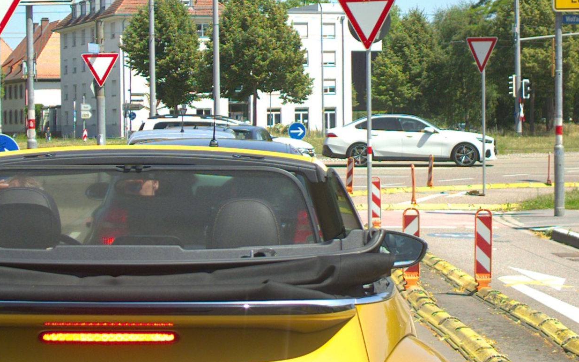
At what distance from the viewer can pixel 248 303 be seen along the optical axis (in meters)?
3.71

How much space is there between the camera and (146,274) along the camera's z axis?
12.4 feet

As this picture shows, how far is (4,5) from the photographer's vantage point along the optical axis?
21150 mm

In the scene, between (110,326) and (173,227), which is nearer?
(110,326)

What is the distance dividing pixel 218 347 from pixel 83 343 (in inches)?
11.3

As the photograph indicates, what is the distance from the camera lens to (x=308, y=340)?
344cm

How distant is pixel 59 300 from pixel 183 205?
37.8 inches

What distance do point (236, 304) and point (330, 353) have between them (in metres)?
0.27

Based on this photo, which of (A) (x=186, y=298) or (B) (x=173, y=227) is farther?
(B) (x=173, y=227)

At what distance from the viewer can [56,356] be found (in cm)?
347

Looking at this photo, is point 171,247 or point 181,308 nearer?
point 181,308

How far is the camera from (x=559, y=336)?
1163 cm

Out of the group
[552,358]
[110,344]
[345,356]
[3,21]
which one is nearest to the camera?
[110,344]

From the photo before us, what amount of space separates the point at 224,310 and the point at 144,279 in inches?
9.1

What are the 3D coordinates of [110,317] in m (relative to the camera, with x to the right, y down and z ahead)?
(-0.40, 0.31, 3.62)

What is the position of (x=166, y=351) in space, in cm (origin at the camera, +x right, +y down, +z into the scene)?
(-26, 36, 339)

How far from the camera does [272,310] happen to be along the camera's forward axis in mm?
3643

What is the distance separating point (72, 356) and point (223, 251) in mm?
1216

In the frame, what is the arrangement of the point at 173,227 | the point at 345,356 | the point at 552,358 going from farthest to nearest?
the point at 552,358, the point at 173,227, the point at 345,356

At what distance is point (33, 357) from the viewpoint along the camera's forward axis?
343 centimetres

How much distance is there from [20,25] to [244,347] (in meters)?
18.2

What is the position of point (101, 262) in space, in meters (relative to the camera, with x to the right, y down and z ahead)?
(-0.54, 0.23, 4.59)

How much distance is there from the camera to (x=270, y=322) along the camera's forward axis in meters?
3.66
